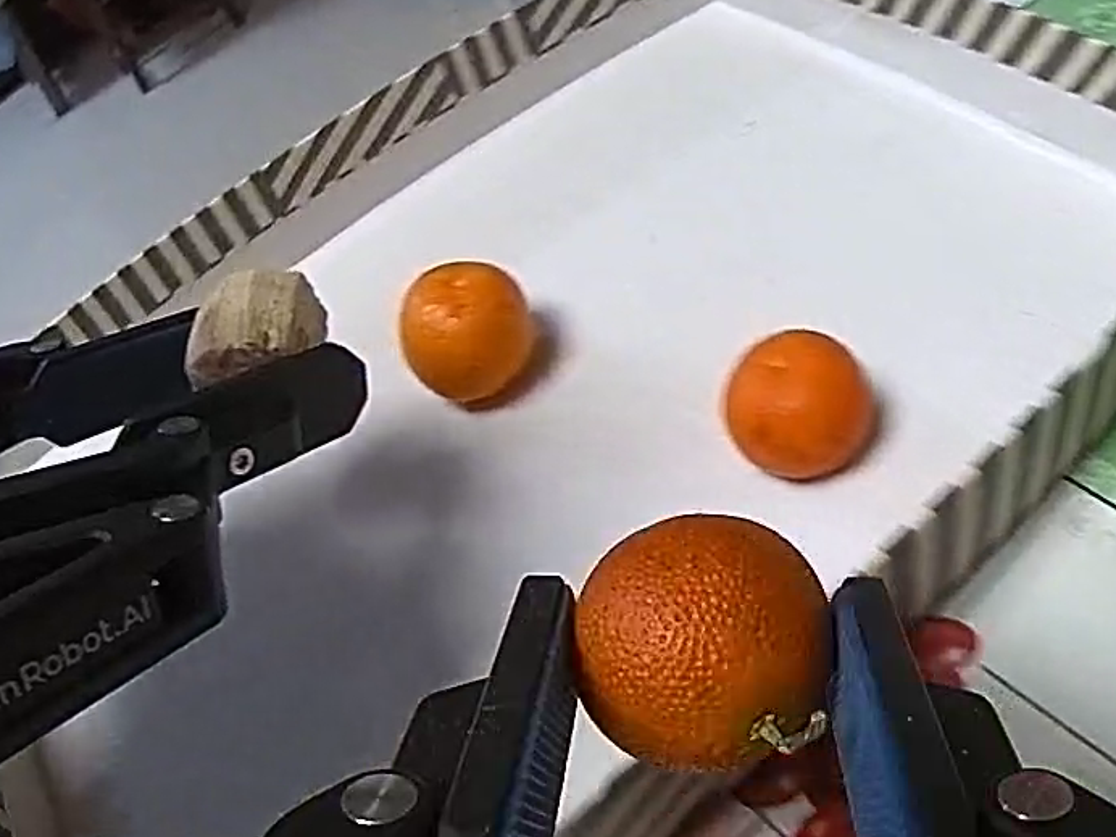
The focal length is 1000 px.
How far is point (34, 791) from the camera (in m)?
0.187
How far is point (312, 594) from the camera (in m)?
0.218
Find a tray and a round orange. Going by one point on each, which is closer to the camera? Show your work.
Tray: at (742, 133), depth: about 30.0 cm
Round orange: at (465, 321), depth: about 23.0 cm
Comparison: 23.0 < 30.0
Closer to the camera: round orange
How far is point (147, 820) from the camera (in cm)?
18.4
